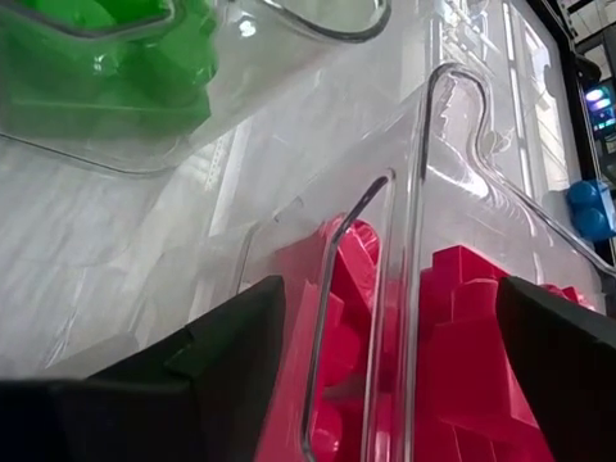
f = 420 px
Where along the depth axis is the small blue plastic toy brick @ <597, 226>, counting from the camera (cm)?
Approximately 46.2 centimeters
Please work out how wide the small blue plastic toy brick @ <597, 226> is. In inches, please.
Approximately 1.9 inches
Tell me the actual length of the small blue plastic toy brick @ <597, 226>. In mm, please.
Approximately 69 millimeters
